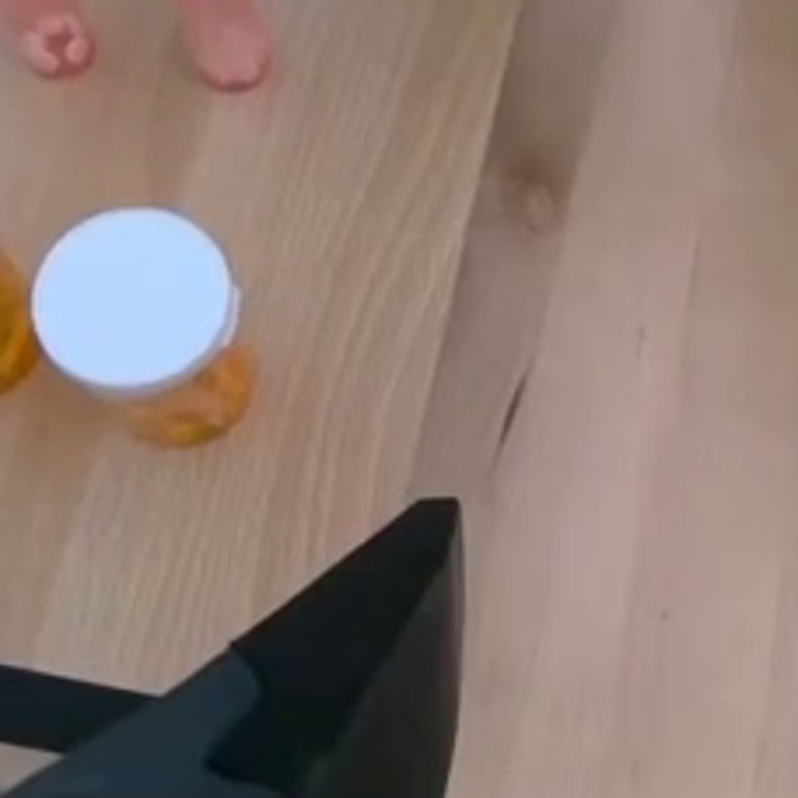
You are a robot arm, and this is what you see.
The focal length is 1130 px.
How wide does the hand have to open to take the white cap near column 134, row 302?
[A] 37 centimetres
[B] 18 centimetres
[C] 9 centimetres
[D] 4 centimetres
[D]
